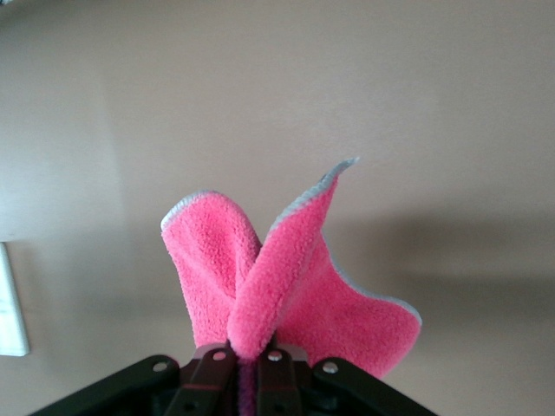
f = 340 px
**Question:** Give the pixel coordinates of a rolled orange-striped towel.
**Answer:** Not found.

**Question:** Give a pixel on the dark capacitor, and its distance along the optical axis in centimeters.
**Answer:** No dark capacitor in view.

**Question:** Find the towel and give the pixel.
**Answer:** (286, 277)

